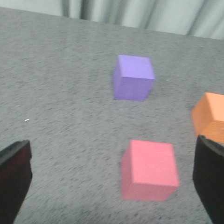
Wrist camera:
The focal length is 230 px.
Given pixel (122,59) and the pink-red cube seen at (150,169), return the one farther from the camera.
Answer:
Pixel (122,59).
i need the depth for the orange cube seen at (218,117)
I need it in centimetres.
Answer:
37.4cm.
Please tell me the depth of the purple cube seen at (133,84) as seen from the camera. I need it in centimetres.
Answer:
40.8cm.
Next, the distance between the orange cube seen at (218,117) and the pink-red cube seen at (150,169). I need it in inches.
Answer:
6.4in.
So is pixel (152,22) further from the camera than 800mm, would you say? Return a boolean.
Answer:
False
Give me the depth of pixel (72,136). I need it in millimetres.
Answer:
368mm.
